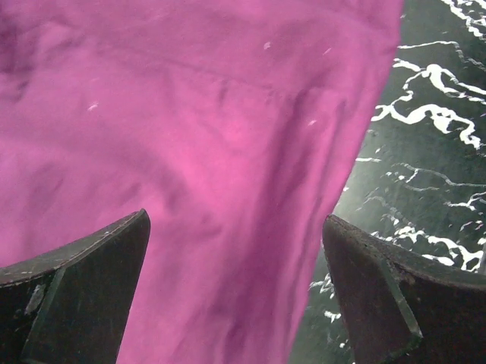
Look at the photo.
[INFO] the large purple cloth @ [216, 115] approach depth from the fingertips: 114 millimeters
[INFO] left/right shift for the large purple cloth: 16 millimeters left
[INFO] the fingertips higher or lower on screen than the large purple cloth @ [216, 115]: lower
